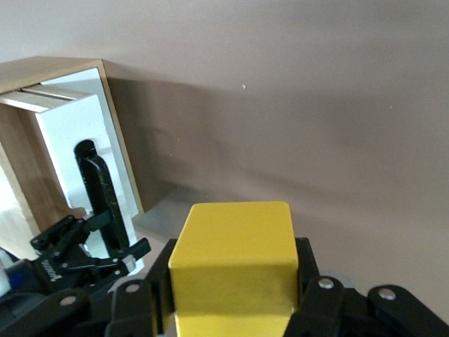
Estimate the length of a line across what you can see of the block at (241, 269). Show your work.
Real size ~ 5.1 cm
Edge pixels: (168, 269), (298, 269)
Size in the image = 298 - 168 = 130 px
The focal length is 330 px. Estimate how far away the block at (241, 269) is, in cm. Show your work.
Distance = focal length * real size / size in the image = 330 * 5.1 / 130 = 12.9 cm
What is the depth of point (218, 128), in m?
0.51
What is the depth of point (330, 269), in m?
0.51
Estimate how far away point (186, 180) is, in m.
0.61
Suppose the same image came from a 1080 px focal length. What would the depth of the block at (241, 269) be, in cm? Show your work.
Distance = focal length * real size / size in the image = 1080 * 5.1 / 130 = 42.4 cm
